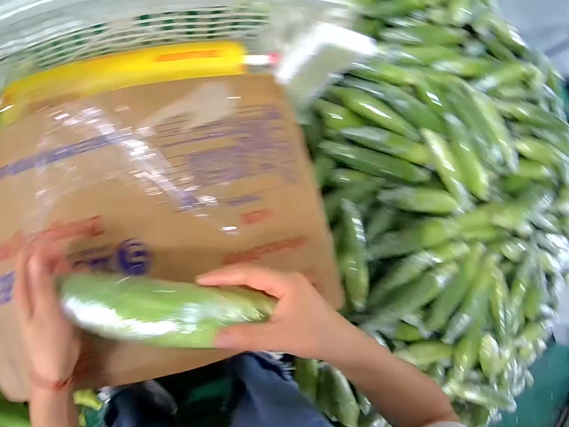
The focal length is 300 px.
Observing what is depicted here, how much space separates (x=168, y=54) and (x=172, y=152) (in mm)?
184

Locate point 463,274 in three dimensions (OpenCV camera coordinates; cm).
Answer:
(42.3, 14.5, 61.0)

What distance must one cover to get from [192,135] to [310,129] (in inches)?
15.41

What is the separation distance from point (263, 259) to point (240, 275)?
4.38 inches

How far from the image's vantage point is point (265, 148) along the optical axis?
1.224ft

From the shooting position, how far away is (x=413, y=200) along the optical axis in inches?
25.72

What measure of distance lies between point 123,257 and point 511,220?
32.58 inches

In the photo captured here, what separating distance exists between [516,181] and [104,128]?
2.790 feet

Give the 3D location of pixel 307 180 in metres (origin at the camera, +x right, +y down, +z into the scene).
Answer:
(0.030, -0.042, 0.391)

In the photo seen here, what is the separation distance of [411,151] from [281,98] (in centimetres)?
39.7

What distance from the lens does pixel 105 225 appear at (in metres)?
0.29

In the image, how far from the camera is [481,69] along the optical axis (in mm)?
598

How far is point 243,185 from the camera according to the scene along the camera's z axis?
13.94 inches

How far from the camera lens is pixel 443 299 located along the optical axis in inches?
23.98

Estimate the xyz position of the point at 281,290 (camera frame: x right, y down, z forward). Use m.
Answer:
(-0.002, 0.062, 0.236)

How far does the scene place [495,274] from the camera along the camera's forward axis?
60.4 centimetres

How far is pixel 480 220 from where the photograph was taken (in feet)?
2.07

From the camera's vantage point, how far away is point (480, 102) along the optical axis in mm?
602
